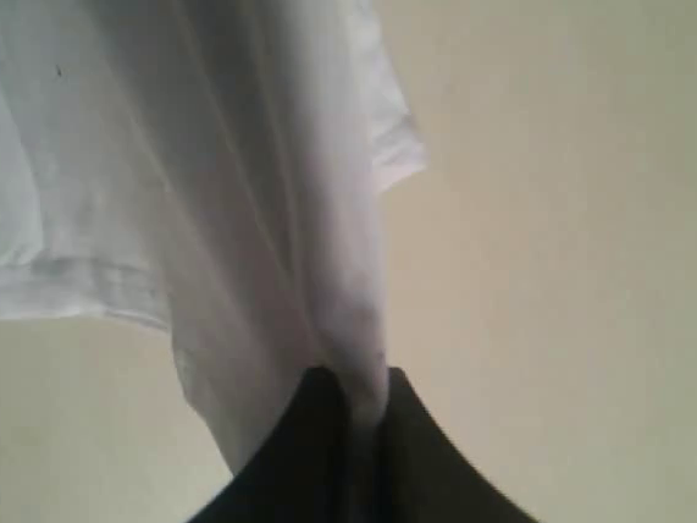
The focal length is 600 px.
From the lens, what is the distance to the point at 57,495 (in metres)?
0.271

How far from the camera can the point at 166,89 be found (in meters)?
0.235

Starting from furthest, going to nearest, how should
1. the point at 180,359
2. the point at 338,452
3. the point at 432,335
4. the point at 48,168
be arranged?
the point at 432,335 > the point at 180,359 > the point at 48,168 > the point at 338,452

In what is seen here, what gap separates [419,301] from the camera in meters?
0.313

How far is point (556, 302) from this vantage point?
346 millimetres

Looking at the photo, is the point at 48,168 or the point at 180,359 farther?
the point at 180,359

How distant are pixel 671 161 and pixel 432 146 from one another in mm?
159

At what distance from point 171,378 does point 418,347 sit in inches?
4.94

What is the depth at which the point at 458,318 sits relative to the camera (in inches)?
12.77

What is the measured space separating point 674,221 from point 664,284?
0.129 feet

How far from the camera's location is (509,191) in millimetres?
315

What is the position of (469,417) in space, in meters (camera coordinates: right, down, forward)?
(0.069, 0.088, 0.345)

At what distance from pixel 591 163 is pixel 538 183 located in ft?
0.115

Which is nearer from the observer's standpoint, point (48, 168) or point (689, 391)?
point (48, 168)

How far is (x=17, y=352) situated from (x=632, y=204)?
0.322 meters

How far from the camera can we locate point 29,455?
0.262m

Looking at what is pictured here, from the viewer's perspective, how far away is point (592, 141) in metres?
0.326

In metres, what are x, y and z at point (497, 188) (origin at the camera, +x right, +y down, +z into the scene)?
(0.077, -0.038, 0.312)

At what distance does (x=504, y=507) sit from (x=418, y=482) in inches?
0.43

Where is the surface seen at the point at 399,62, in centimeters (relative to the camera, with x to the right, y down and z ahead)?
(2.3, -9.1, 27.4)

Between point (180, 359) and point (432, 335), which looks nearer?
point (180, 359)

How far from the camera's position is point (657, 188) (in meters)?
0.352

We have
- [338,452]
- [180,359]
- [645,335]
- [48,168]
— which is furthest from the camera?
[645,335]
